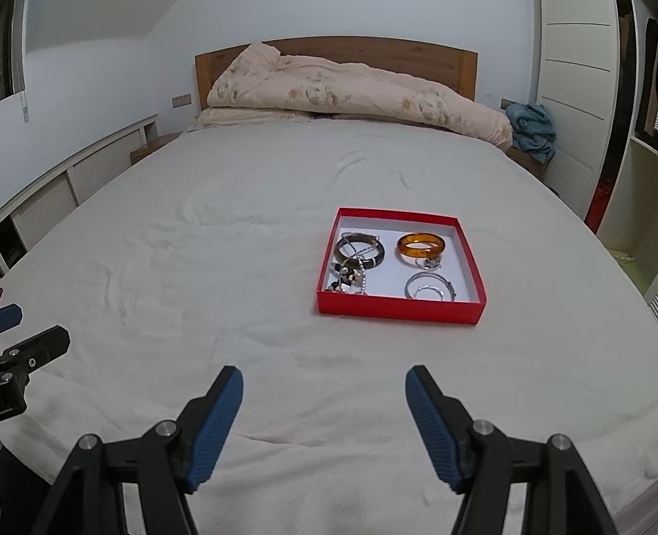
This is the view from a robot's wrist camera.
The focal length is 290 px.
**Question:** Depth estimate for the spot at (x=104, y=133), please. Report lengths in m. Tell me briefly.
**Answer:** The camera is 1.28 m from the spot at (x=104, y=133).

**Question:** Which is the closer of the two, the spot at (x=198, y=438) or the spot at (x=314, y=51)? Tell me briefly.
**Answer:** The spot at (x=198, y=438).

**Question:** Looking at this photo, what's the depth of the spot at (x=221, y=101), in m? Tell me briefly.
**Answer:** That's 1.36 m.

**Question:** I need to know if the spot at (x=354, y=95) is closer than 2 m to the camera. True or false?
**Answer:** True

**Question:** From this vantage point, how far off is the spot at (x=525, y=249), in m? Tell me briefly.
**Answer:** That's 0.46 m.

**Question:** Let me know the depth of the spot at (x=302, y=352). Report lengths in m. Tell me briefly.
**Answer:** 0.30 m.

